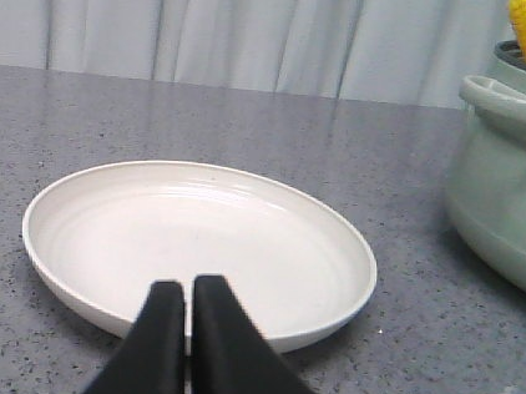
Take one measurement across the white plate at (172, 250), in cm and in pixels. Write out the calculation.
True span ≈ 18.9 cm
Opposite edges: (22, 236), (375, 269)
Span in pixels = sqrt((375 - 22)^2 + (269 - 236)^2) = 355 px
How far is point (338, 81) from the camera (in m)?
0.81
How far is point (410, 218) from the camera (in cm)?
47.2
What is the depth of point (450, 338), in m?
0.34
